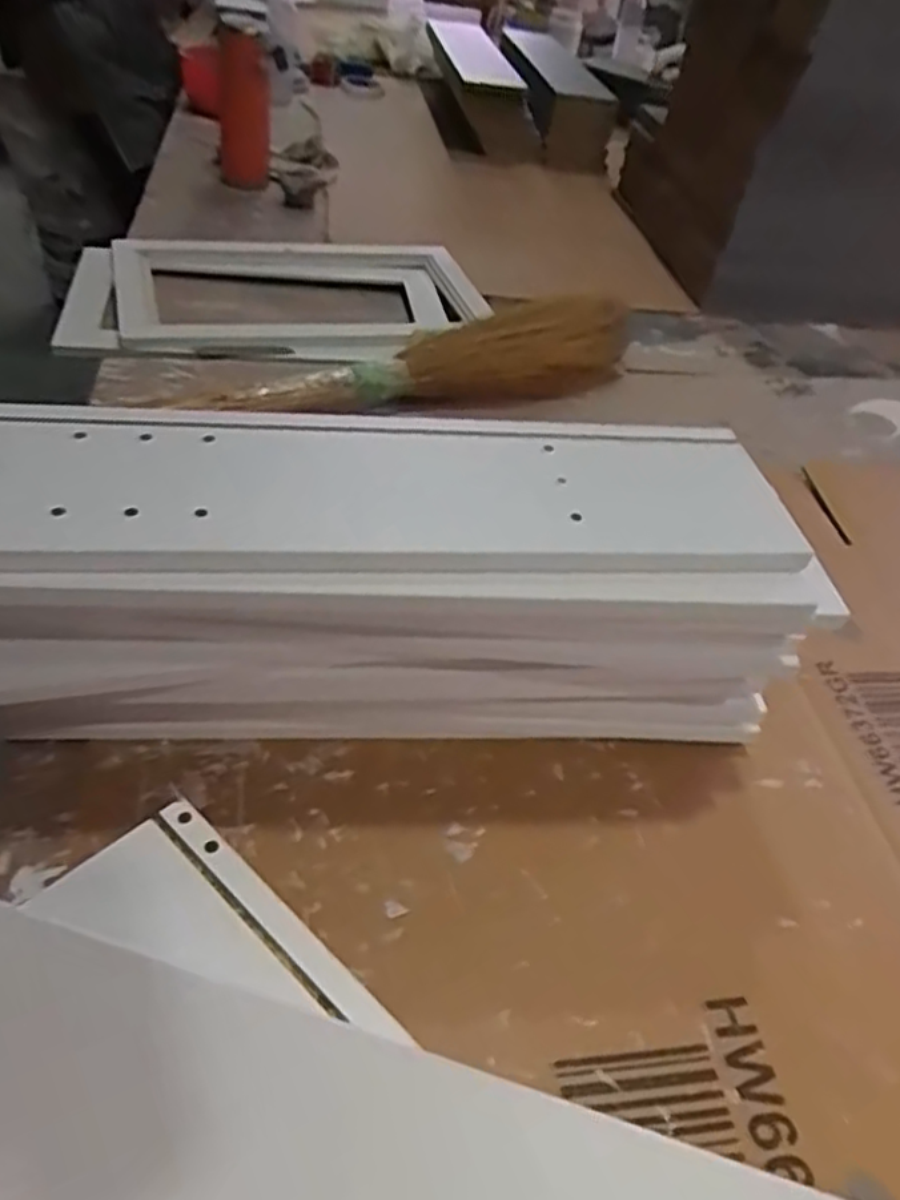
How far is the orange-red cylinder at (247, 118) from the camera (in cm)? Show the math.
Edge pixels: (244, 32), (245, 190)
Real size: about 24.2 cm
Size in pixels = sqrt((245 - 244)^2 + (190 - 32)^2) = 158 px
Focal length: about 850 px
Distance = focal length * real size / size in pixels = 850 * 24.2 / 158 = 130.2 cm
